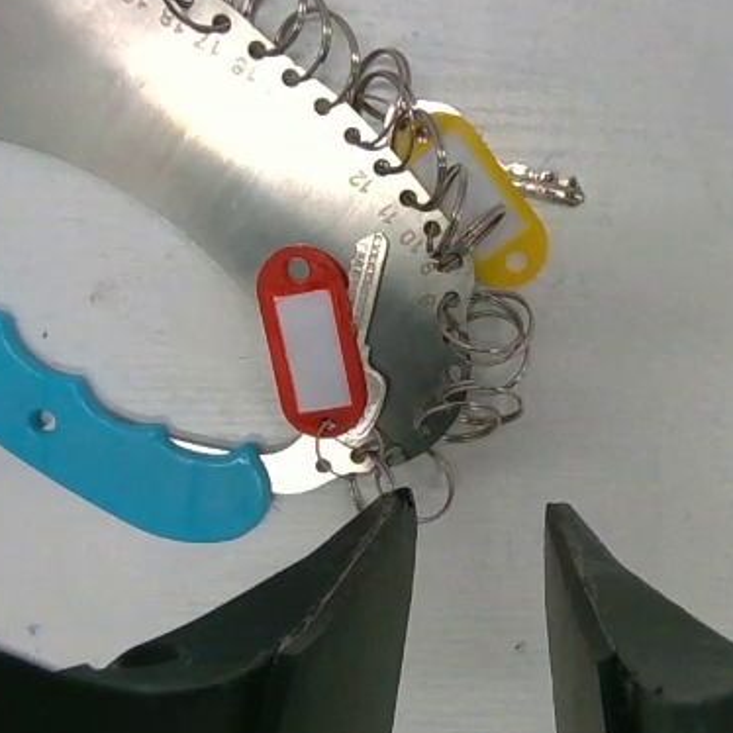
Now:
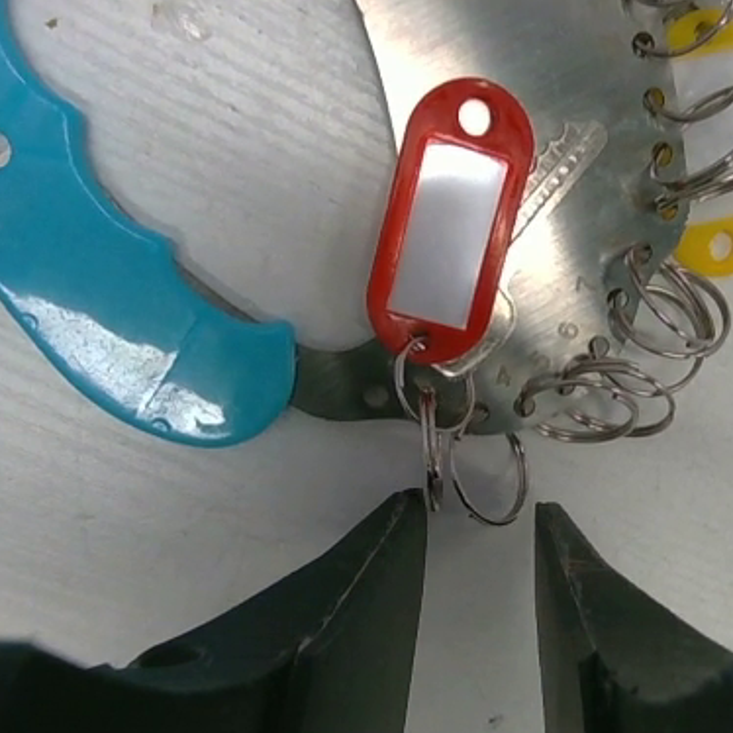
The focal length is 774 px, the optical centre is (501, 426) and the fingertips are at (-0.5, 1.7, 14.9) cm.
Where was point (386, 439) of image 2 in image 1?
[347, 488]
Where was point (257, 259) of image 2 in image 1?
[215, 412]
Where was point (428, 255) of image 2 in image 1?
[309, 368]
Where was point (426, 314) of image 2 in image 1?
[324, 405]
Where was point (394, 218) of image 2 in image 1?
[276, 355]
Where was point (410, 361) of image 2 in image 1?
[328, 438]
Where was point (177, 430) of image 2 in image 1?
[216, 534]
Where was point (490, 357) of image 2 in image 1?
[382, 412]
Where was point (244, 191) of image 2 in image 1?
[189, 376]
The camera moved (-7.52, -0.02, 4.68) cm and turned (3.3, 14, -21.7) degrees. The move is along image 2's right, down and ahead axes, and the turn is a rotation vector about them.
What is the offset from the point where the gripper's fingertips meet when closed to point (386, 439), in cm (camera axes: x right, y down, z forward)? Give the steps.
Match in image 1: (347, 488)
Lens distortion: small
Corrected for the turn = (347, 488) rotated by (-3.3, -14, 21.7) degrees = (117, 435)
Parallax in x = 117 − 386 = -269 px
Pixels from centre = 117 − 501 = -384 px
Depth = (focal length × move right − pixels from centre × move ahead) / parallax = (774 × (-7.52) − (-384) × 4.68) / (-269) = (-5820.48 − (-1797.12)) / (-269) = -4023.36 / (-269) = 15.0 cm
Right of the camera = (x − centre x) × depth / focal length = (386 − 501) × 15.0 / 774 = -2.2 cm
Down from the camera = (y − centre y) × depth / focal length = (439 − 426) × 15.0 / 774 = 0.3 cm
Offset = (right, down, depth) − fingertips = (-2.2, 0.3, 15.0) − (-0.5, 1.7, 14.9) = (-1.7, -1.4, 0.1) cm
Between the fingers? maybe
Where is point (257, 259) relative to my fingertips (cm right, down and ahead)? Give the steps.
Match in image 1: (215, 412)
Lens distortion: small
Corrected for the turn = (215, 412) rotated by (-3.3, -14, 21.7) degrees = (1, 300)
Parallax in x = 1 − 257 = -256 px
Pixels from centre = 1 − 501 = -500 px
Depth = (focal length × move right − pixels from centre × move ahead) / parallax = (774 × (-7.52) − (-500) × 4.68) / (-256) = (-5820.48 − (-2340)) / (-256) = -3480.48 / (-256) = 13.6 cm
Right of the camera = (x − centre x) × depth / focal length = (257 − 501) × 13.6 / 774 = -4.3 cm
Down from the camera = (y − centre y) × depth / focal length = (259 − 426) × 13.6 / 774 = -2.9 cm
Offset = (right, down, depth) − fingertips = (-4.3, -2.9, 13.6) − (-0.5, 1.7, 14.9) = (-3.8, -4.6, -1.3) cm
Between the fingers? no
